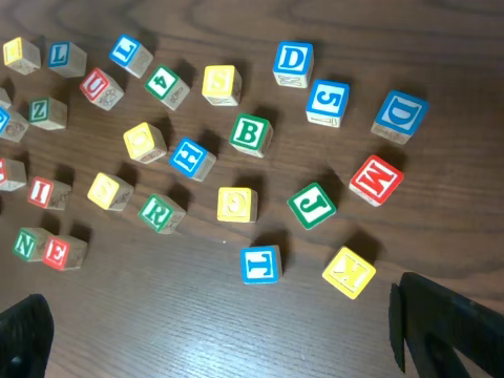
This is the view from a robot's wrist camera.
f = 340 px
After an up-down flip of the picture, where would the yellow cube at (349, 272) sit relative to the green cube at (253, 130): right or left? Right
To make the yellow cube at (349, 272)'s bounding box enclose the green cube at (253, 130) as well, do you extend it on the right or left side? Left
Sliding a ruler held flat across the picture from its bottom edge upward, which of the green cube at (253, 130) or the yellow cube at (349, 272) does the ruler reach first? The yellow cube
